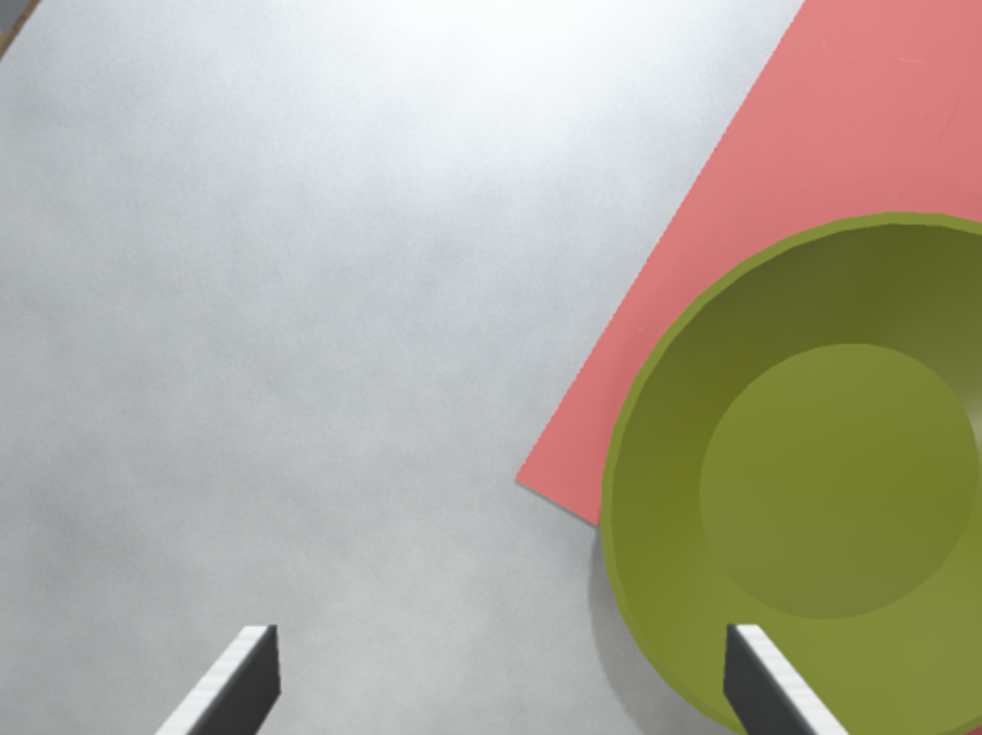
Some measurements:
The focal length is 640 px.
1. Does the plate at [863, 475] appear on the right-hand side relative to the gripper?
Yes.
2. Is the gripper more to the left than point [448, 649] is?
No.
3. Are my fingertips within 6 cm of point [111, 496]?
No.
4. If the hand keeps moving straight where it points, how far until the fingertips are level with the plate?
About 9 cm.
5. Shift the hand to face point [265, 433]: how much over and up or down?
7 cm left; 2 cm up.
